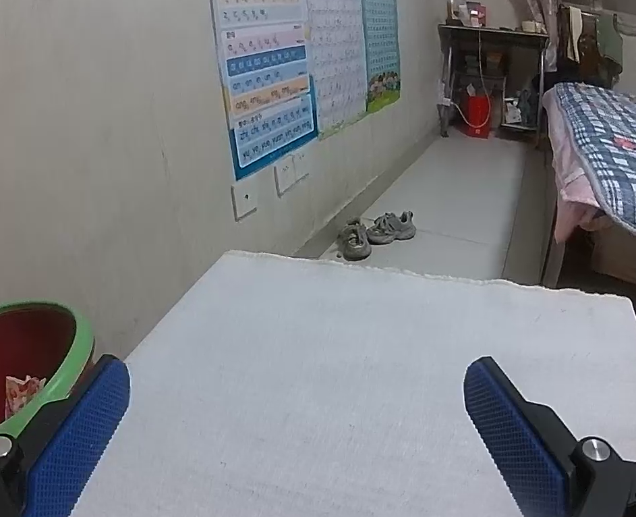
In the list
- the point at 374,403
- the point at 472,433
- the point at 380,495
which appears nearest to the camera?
the point at 380,495

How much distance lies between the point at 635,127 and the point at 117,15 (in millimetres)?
1449

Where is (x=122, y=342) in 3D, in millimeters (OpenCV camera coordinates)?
(-388, 171, 753)

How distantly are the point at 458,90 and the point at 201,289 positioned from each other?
8.323 ft

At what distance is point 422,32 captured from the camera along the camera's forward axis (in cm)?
196.2

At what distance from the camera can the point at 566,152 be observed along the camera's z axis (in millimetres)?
903

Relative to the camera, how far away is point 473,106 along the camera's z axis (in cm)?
242.3

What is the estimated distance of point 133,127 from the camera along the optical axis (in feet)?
2.202

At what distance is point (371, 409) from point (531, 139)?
2.616 meters

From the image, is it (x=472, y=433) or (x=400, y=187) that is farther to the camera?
(x=400, y=187)

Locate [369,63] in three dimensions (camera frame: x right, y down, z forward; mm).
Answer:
(207, -749, 1468)

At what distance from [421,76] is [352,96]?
88.8 centimetres

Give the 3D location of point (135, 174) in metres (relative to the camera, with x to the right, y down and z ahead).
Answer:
(-0.336, -0.154, 0.705)

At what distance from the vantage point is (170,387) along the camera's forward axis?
36.0 cm

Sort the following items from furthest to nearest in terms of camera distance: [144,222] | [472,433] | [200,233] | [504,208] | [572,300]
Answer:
1. [504,208]
2. [200,233]
3. [144,222]
4. [572,300]
5. [472,433]

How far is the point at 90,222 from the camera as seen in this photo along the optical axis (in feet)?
2.099

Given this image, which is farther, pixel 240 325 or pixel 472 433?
pixel 240 325

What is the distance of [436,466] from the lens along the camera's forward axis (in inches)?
10.97

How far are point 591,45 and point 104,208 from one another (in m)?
2.880

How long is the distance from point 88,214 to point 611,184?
0.904 m

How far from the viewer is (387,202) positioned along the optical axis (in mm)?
1715

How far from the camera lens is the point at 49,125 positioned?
0.525 meters

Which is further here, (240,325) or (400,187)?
(400,187)
